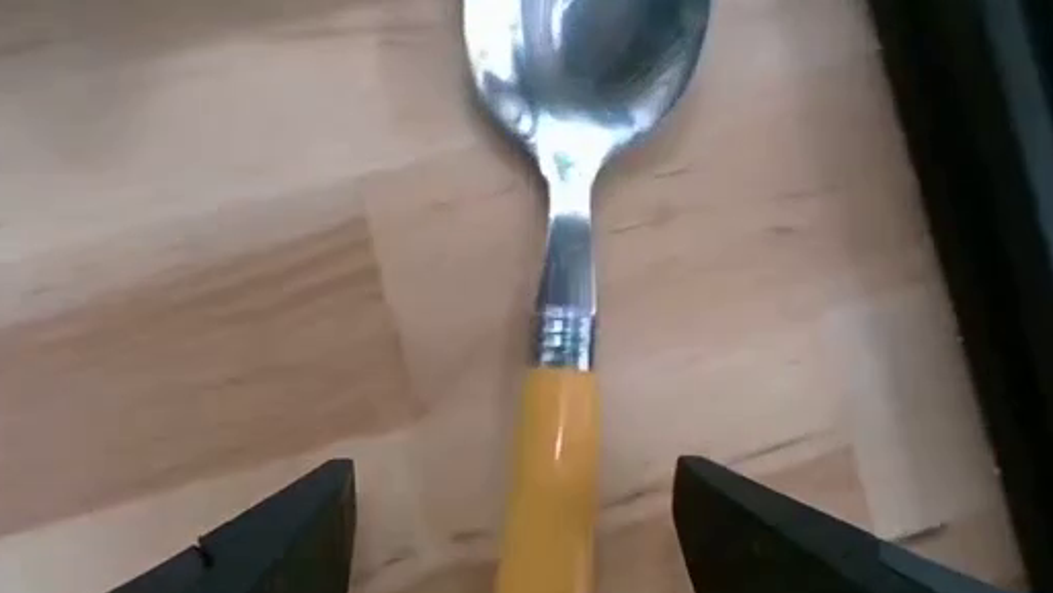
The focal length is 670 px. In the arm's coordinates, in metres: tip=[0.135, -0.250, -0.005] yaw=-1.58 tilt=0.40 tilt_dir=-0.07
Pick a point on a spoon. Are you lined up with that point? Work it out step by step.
Spoon: at (555, 351)
Spot straight below the gripper: (521, 484)
Error right in the image: about 0.006 m
Error up in the image: about 0.022 m
Image right, in the arm's axes = (cos(yaw), sin(yaw)) = (cos(-1.58), sin(-1.58)) = (-0.009, -1.000)
Image up, in the arm's axes = (-sin(yaw), cos(yaw)) = (1.000, -0.009)
Move = error right * image right + error up * image up = 0.006 * (-0.009, -1.000) + 0.022 * (1.000, -0.009) = (0.022, -0.006) m
New position = tip + move = (0.135, -0.250) + (0.022, -0.006) = (0.157, -0.256) m
Length of the move = sqrt(0.022^2 + (-0.006)^2) = 0.023 m
Lined up (within 0.02 m)? 0.023 >= 0.02, so no
